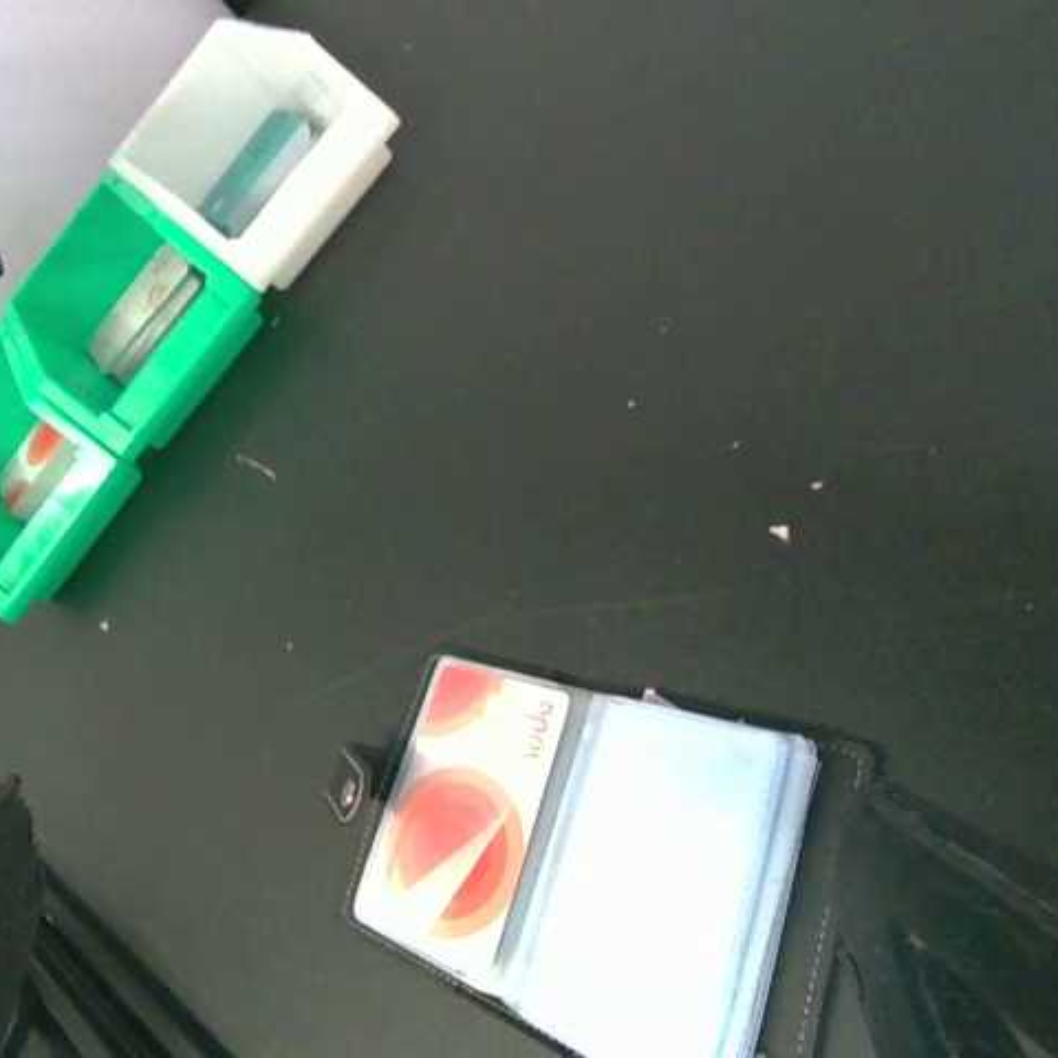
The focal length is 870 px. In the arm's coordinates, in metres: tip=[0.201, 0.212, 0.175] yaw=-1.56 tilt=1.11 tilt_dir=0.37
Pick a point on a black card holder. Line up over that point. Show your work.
Black card holder: at (849, 761)
Going straight down, the gripper lands at: (831, 951)
Gap right in the picture ~ 0.015 m
Gap up in the picture ~ 0.045 m
Picture right, in the arm's axes = (cos(yaw), sin(yaw)) = (cos(-1.56), sin(-1.56)) = (0.011, -1.000)
Picture up, in the arm's axes = (-sin(yaw), cos(yaw)) = (1.000, 0.011)
Move = gap right * picture right + gap up * picture up = 0.015 * (0.011, -1.000) + 0.045 * (1.000, 0.011) = (0.045, -0.015) m
Goal = tip + move = (0.201, 0.212) + (0.045, -0.015) = (0.246, 0.197) m
Distance to move = sqrt(0.045**2 + (-0.015)**2) = 0.047 m
Lined up to begin with (within 0.02 m)? 0.047 >= 0.02, so no
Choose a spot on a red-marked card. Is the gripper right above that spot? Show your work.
Red-marked card: at (444, 865)
Going straight down, the gripper lands at: (831, 951)
Gap right in the picture ~ -0.110 m
Gap up in the picture ~ 0.031 m
Picture right, in the arm's axes = (cos(yaw), sin(yaw)) = (cos(-1.56), sin(-1.56)) = (0.011, -1.000)
Picture up, in the arm's axes = (-sin(yaw), cos(yaw)) = (1.000, 0.011)
Move = gap right * picture right + gap up * picture up = -0.110 * (0.011, -1.000) + 0.031 * (1.000, 0.011) = (0.030, 0.110) m
Goal = tip + move = (0.201, 0.212) + (0.030, 0.110) = (0.231, 0.322) m
Distance to move = sqrt(0.030**2 + 0.110**2) = 0.114 m
Lined up (within 0.02 m)? 0.114 >= 0.02, so no
